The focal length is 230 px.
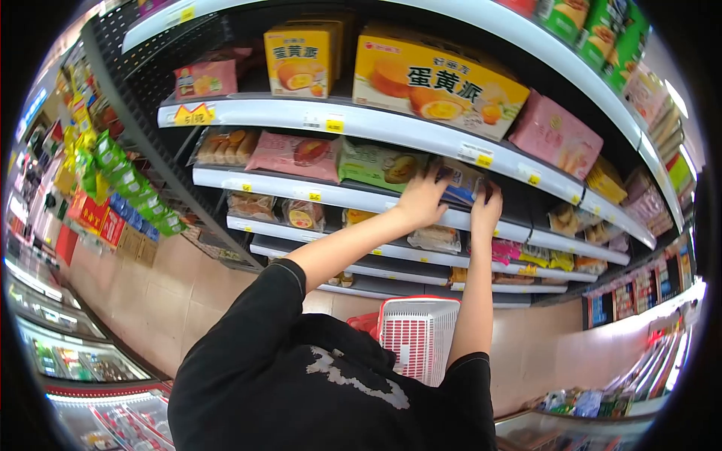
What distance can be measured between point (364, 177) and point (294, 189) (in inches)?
6.05

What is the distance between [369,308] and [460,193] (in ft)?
3.654

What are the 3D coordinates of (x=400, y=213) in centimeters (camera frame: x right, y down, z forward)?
(6.6, -1.7, 34.9)

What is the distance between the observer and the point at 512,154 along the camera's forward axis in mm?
300

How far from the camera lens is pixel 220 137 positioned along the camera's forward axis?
45.8 cm

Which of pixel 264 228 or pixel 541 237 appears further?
pixel 264 228

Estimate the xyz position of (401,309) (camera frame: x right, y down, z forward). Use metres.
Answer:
(0.179, 0.348, 0.883)

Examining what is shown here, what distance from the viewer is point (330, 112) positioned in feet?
0.981

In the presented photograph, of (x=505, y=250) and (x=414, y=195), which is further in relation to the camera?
(x=505, y=250)

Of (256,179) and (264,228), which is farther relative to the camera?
(264,228)

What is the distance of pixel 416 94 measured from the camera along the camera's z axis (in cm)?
26.2

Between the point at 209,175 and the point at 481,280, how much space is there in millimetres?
623

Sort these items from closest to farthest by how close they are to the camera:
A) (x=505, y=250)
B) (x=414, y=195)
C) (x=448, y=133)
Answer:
(x=448, y=133) < (x=414, y=195) < (x=505, y=250)

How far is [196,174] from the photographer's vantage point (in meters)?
0.465

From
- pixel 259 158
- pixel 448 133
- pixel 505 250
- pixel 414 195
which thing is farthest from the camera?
pixel 505 250

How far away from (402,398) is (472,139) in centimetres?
38.3

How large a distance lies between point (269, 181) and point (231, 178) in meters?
0.101

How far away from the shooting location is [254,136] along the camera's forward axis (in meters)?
0.450

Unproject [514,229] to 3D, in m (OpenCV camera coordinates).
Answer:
(0.393, 0.014, 0.484)

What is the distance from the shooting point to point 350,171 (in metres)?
0.452

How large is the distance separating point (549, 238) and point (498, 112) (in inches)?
17.25

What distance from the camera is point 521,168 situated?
305 mm

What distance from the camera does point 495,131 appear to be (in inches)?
10.94
